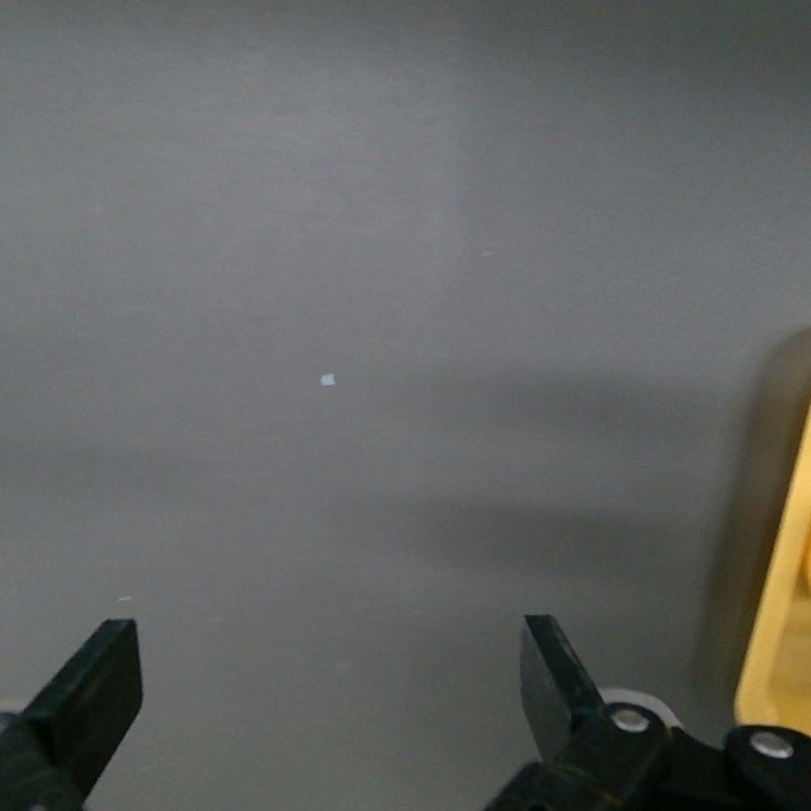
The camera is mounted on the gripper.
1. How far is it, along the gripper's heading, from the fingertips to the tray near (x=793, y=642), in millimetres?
223mm.
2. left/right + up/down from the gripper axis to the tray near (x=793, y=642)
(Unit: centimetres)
Right by 26.5cm / down by 9.8cm.
